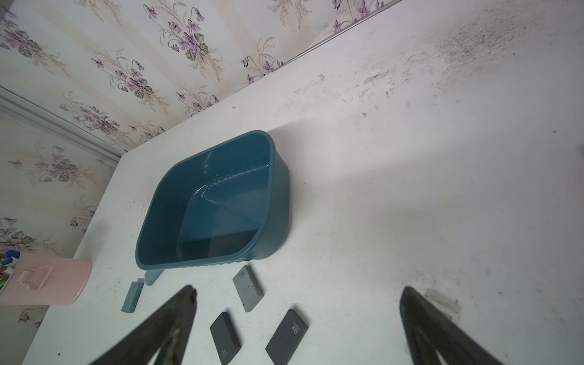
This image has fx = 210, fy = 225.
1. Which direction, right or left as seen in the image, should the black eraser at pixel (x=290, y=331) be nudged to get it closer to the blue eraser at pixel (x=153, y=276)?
Left.
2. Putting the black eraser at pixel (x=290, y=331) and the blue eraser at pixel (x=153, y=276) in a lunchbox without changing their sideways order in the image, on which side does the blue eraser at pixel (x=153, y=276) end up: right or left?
Left.
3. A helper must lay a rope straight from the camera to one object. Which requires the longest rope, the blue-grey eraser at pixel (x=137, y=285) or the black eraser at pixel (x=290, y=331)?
The blue-grey eraser.
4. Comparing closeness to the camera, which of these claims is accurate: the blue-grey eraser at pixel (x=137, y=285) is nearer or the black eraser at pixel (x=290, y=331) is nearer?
The black eraser is nearer.
